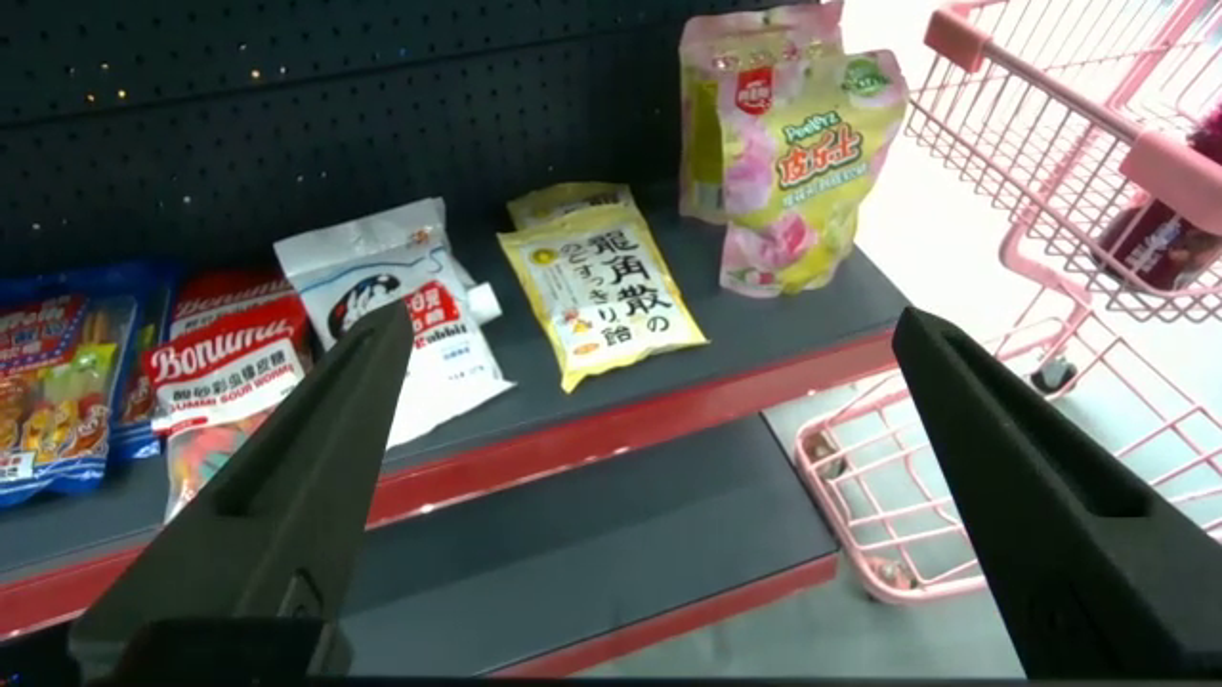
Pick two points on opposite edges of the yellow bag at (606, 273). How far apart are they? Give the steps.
True size ≈ 13.1 cm
Opposite edges: (531, 306), (658, 251)
Size in pixels = √((658 - 531)² + (306 - 251)²) = 138 px
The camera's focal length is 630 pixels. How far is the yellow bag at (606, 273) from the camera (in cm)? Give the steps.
Depth = focal length × true size / size in pixels = 630 × 13.1 / 138 = 59.8 cm
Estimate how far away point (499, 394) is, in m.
0.508
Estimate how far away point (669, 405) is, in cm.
52.7
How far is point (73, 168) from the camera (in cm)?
51.1
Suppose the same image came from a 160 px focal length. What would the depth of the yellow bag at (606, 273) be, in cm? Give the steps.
Depth = focal length × true size / size in pixels = 160 × 13.1 / 138 = 15.2 cm
